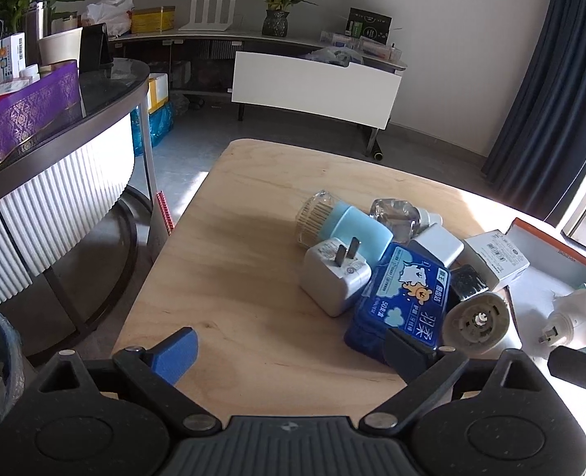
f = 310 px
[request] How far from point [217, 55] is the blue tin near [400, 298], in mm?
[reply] Best guess: 1349 mm.
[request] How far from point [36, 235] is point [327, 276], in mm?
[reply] Best guess: 399 mm.
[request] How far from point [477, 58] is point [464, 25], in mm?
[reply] Best guess: 184 mm.
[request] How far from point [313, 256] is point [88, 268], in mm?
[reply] Best guess: 655 mm.
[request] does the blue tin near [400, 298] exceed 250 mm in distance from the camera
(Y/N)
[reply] N
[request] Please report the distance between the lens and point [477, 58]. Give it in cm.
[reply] Estimated at 112.9 cm.
